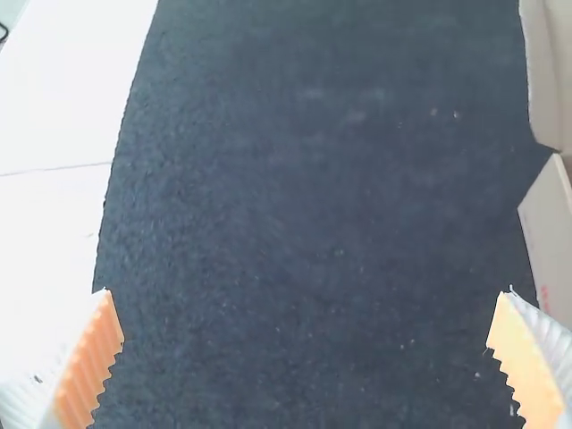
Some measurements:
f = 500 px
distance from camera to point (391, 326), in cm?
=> 34.2 cm.
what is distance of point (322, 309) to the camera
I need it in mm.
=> 350 mm.
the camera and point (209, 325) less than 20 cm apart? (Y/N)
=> N.
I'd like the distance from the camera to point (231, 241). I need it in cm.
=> 37.4 cm.
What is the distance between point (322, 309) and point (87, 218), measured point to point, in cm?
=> 22.1 cm.
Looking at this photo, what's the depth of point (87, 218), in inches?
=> 15.7 in.
